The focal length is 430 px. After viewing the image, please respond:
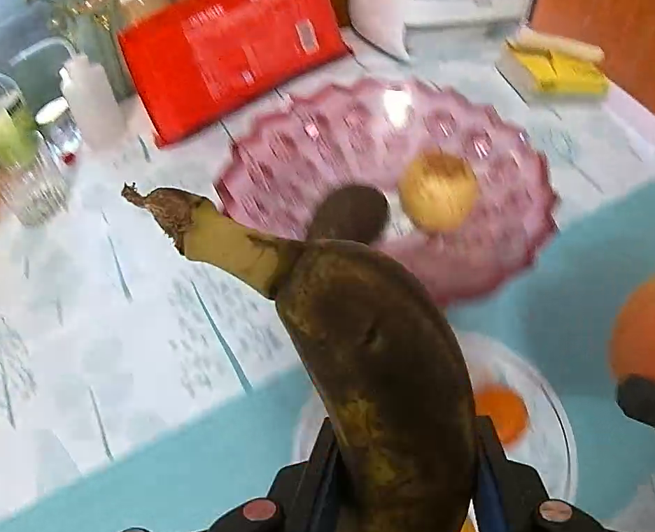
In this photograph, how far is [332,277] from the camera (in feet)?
0.296

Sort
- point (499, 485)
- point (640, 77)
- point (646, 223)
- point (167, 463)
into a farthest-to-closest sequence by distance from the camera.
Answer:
point (640, 77), point (646, 223), point (167, 463), point (499, 485)

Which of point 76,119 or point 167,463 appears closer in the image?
point 167,463

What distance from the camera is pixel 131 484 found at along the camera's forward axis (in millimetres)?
270

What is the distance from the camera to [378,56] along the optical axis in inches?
23.20

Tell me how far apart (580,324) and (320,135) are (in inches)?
11.91

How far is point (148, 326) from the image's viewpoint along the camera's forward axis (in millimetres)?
347

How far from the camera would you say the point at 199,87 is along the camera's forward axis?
0.457 m

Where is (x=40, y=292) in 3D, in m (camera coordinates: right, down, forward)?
(-0.307, 0.016, 0.382)

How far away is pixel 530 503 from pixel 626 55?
223.2cm

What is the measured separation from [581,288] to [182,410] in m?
0.354

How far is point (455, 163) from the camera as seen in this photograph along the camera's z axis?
346mm

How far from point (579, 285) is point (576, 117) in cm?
29.8

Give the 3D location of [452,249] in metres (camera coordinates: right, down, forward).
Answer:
(0.106, -0.016, 0.358)

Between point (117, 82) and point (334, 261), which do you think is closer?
point (334, 261)

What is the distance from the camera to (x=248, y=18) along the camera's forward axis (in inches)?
17.81

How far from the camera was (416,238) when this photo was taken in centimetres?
37.6
